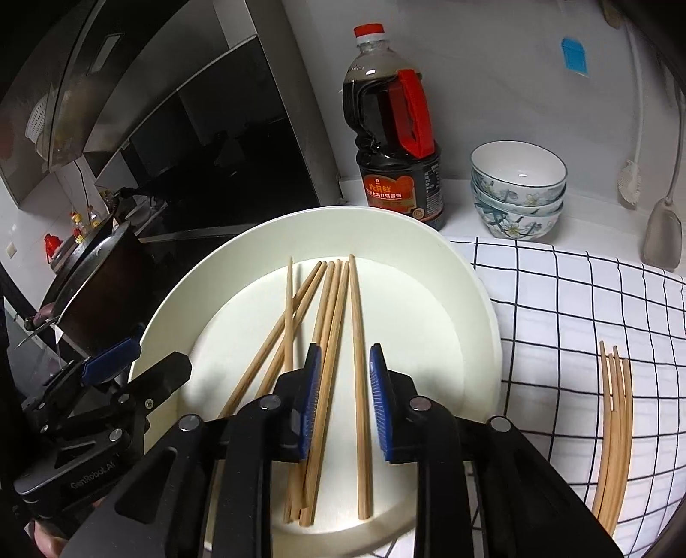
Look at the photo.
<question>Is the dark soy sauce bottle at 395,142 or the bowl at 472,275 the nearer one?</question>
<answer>bowl</answer>
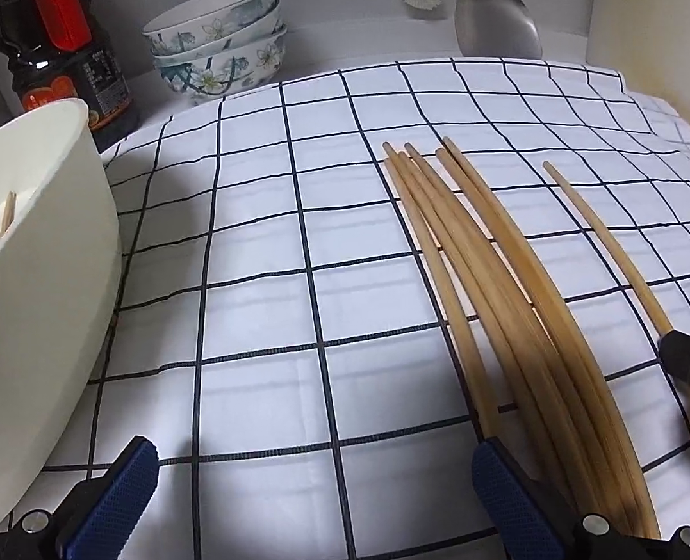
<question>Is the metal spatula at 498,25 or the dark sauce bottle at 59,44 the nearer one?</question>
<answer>dark sauce bottle</answer>
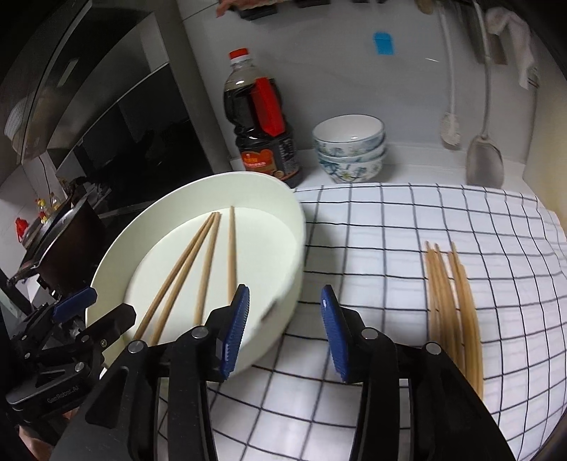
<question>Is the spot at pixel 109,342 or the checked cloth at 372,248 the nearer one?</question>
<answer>spot at pixel 109,342</answer>
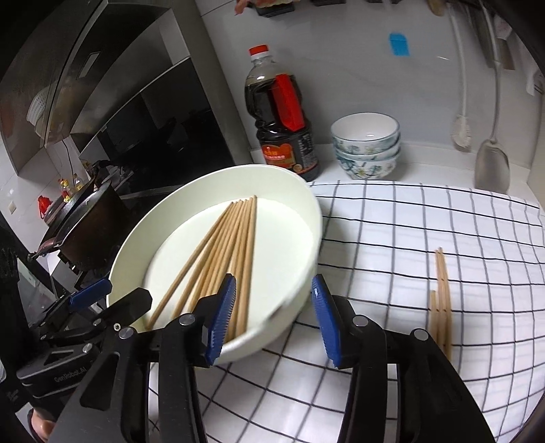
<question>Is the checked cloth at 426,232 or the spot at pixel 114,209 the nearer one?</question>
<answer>checked cloth at 426,232</answer>
